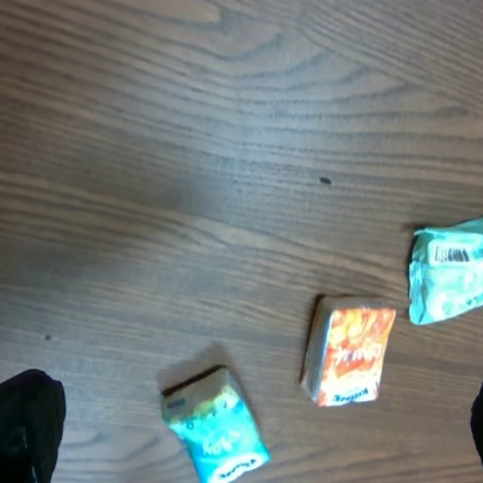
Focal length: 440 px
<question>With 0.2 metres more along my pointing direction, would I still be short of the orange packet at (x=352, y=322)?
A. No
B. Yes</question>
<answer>A</answer>
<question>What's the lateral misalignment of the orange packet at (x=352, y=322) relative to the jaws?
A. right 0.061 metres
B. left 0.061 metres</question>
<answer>A</answer>
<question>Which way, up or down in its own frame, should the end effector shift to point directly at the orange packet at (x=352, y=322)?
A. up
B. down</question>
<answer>B</answer>
